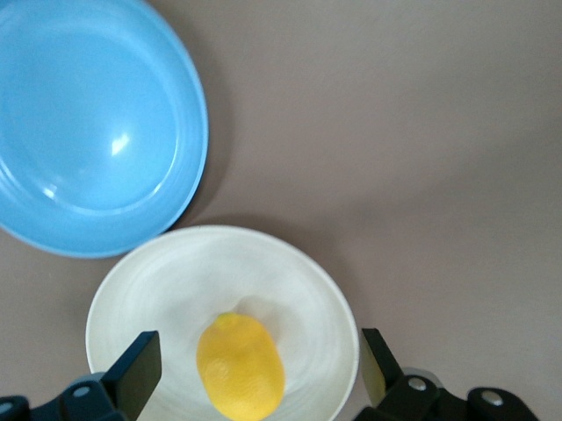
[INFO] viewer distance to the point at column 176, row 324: 0.294 m
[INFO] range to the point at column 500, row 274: 0.285 m
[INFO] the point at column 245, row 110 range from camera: 0.259 m
